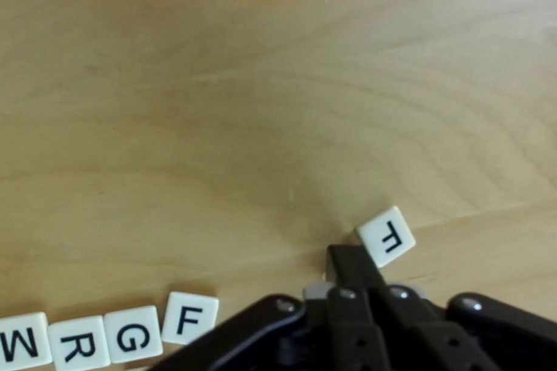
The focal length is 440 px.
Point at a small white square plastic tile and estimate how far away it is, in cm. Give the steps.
Pixel: (17, 338)
Edges: (15, 316), (24, 368)
Size in pixels = √((24 − 15)² + (368 − 316)²) = 53 px
Actual size ≈ 1.9 cm
Distance from the camera = focal length × actual size / size in pixels = 440 × 1.9 / 53 = 15.8 cm
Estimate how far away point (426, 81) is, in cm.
17.3
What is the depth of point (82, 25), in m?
0.15
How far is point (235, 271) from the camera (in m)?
0.17
